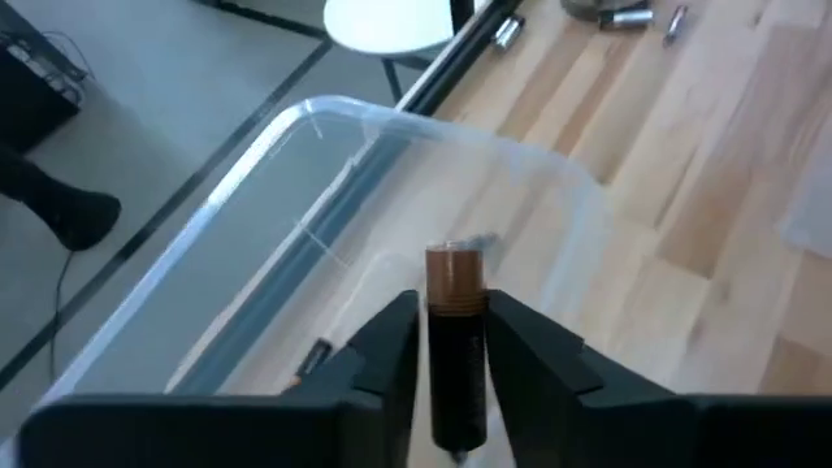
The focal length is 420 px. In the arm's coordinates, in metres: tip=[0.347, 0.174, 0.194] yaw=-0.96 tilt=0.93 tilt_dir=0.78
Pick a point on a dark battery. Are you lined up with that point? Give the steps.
Dark battery: pixel (454, 332)
Going straight down, the gripper lands at: (457, 310)
Error right in the image ≈ 0.001 m
Error up in the image ≈ -0.008 m
Image right, in the arm's axes = (cos(yaw), sin(yaw)) = (cos(-0.96), sin(-0.96)) = (0.574, -0.819)
Image up, in the arm's axes = (-sin(yaw), cos(yaw)) = (0.819, 0.574)
Move = error right × image right + error up × image up = 0.001 × (0.574, -0.819) + (-0.008) × (0.819, 0.574) = (-0.006, -0.005) m
Target = tip + move = (0.347, 0.174) + (-0.006, -0.005) = (0.341, 0.169) m
Length of the move = √((-0.006)² + (-0.005)²) = 0.008 m
Lined up (within 0.02 m)? 0.008 < 0.02, so yes
